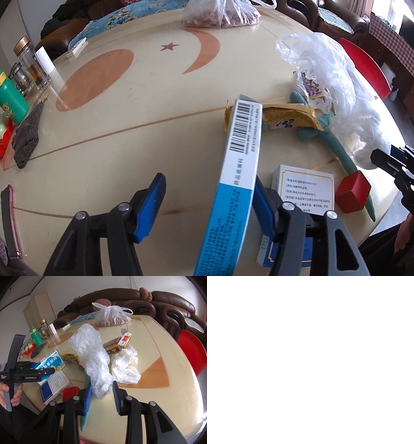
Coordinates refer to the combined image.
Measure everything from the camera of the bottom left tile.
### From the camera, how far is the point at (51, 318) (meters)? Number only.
1.994

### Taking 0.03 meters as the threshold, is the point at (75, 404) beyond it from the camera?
yes

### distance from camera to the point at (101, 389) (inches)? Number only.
4.2

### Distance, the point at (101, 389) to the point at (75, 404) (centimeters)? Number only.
4.7

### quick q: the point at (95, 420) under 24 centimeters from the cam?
yes

